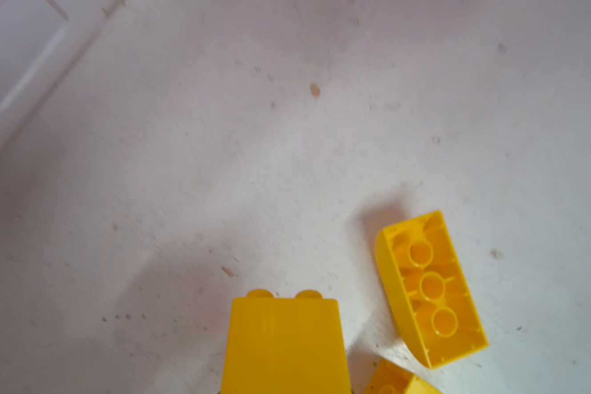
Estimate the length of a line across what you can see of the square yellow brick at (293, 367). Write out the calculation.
Physical size ≈ 3.2 cm
Edge pixels: (224, 366), (347, 368)
Size in the image = √((347 - 224)² + (368 - 366)²) = 123 px
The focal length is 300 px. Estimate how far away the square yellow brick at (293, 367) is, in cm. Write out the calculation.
Distance = focal length · physical size / size in the image = 300 · 3.2 / 123 = 7.8 cm
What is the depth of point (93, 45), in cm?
16.7
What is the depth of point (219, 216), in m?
0.159
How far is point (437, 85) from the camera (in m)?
0.182
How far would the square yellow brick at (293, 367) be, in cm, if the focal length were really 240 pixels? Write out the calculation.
Distance = focal length · physical size / size in the image = 240 · 3.2 / 123 = 6.2 cm
